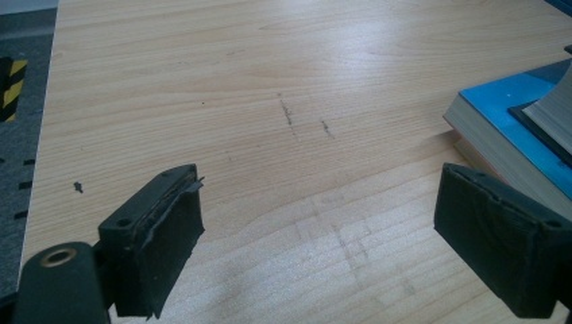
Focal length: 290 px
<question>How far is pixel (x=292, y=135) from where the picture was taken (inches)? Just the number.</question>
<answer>7.2</answer>
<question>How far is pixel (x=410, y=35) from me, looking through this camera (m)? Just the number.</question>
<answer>0.252</answer>
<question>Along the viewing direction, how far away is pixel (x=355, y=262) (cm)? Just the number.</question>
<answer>14.1</answer>
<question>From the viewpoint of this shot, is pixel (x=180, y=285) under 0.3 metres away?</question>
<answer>Yes</answer>
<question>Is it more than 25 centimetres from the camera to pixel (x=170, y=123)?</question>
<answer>No</answer>
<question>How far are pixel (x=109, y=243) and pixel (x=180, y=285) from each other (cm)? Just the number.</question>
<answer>8.0</answer>
